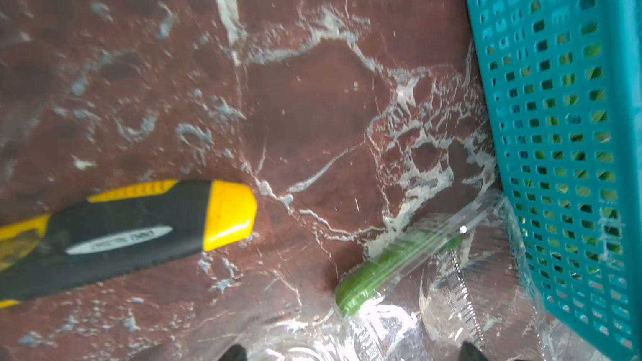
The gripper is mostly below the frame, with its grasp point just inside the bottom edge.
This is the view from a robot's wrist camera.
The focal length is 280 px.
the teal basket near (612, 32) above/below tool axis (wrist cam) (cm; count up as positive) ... +9.3
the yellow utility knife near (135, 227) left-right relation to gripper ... left
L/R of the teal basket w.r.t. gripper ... right
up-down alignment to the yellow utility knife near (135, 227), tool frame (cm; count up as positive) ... +2.1
